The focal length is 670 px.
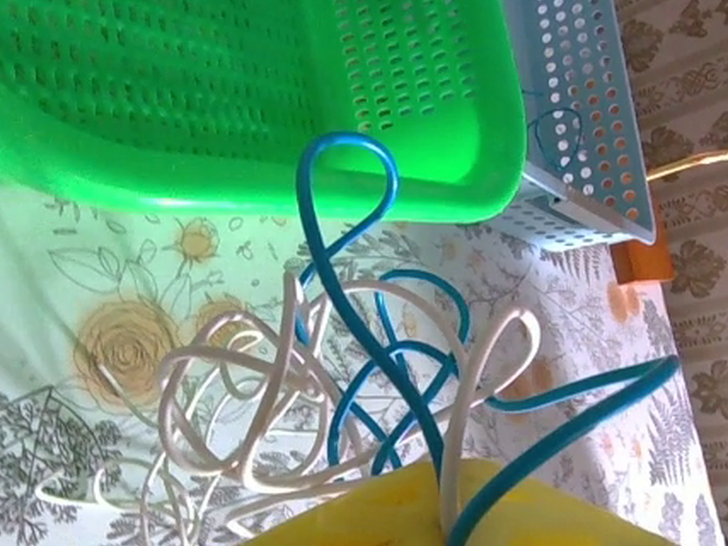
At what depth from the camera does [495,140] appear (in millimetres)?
305

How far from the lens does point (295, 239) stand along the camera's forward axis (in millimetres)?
324

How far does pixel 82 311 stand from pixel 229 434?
74mm

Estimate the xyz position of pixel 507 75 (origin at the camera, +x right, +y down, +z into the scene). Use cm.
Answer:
(6.9, -9.5, 31.3)

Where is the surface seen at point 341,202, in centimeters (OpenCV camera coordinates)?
(-0.6, -2.2, 20.7)

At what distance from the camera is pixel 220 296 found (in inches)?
11.28

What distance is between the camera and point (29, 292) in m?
0.23

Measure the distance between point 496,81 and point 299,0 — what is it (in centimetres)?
12.1

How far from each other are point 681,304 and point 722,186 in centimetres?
14.3

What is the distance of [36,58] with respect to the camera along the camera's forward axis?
0.814 ft

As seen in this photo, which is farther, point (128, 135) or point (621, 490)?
point (621, 490)

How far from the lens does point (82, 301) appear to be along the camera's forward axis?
0.803 feet

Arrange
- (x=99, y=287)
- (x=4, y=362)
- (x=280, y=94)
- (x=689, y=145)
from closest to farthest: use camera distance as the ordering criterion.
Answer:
(x=4, y=362), (x=99, y=287), (x=280, y=94), (x=689, y=145)

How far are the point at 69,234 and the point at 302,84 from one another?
5.85 inches

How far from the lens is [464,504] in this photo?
7.8 cm

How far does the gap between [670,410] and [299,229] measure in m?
0.48

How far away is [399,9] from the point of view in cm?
34.0

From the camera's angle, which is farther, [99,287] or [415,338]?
[415,338]

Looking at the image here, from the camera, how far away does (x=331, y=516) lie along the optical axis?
78 millimetres

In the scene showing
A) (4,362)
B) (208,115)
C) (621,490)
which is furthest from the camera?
(621,490)

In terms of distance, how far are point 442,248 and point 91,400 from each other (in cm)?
23.0

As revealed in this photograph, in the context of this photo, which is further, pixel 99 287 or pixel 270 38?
pixel 270 38

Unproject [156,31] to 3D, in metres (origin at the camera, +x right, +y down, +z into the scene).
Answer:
(-0.087, -0.102, 0.288)
